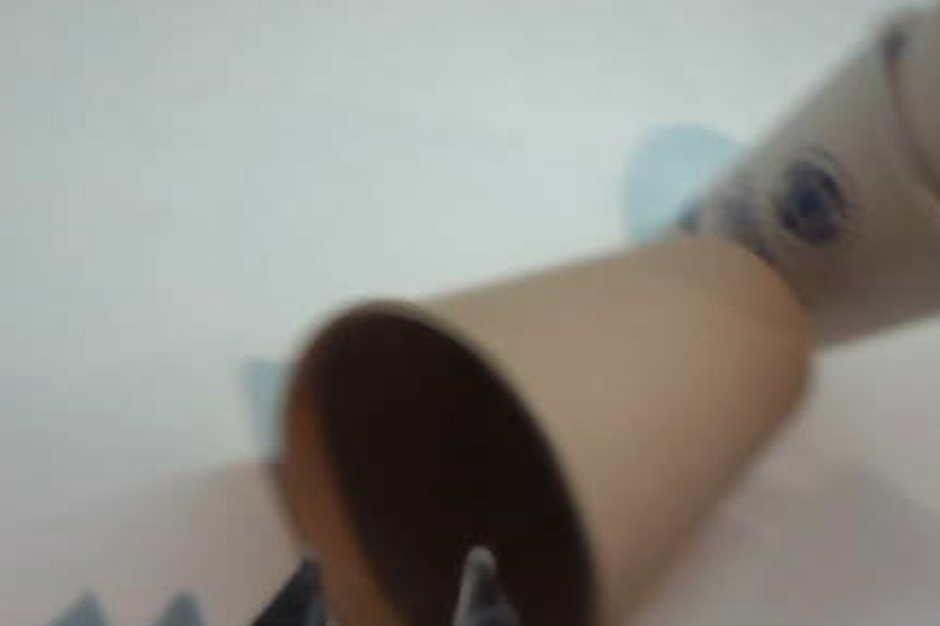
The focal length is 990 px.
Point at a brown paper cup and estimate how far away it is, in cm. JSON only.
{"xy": [556, 418], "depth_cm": 15.1}
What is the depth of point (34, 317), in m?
0.191
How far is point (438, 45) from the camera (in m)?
0.278
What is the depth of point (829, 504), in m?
0.266
